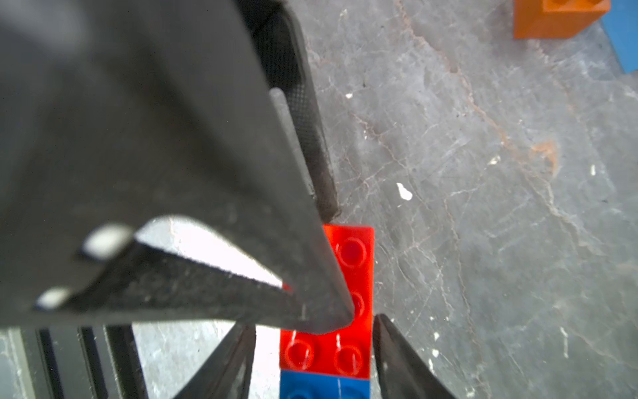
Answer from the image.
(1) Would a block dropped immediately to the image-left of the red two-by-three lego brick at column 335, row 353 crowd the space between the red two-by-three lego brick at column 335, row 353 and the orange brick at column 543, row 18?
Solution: no
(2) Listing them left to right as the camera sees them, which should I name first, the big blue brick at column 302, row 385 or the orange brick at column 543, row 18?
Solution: the big blue brick
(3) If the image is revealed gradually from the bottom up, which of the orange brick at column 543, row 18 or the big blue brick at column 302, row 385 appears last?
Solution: the orange brick
